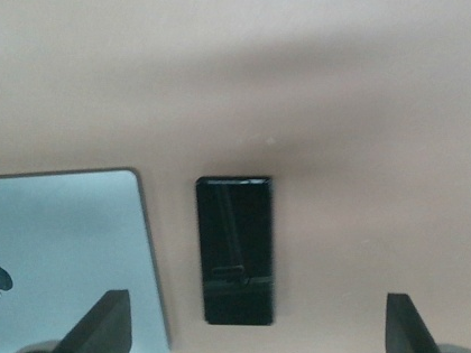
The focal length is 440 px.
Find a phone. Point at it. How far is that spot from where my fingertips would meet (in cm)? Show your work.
Where the fingertips would meet: at (263, 303), depth ≈ 16.4 cm
Phone: at (234, 250), depth ≈ 41.6 cm
Ahead = object depth − fingertip depth = 41.6 − 16.4 = 25.2 cm
Right of the fingertips ≈ -4.4 cm
Down from the fingertips ≈ 4.1 cm
Total distance = √(ahead² + right² + down²) = √(25.2² + (-4.4)² + 4.1²) = 25.9 cm
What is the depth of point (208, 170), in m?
0.402
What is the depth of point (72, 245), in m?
0.413
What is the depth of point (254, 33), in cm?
36.6
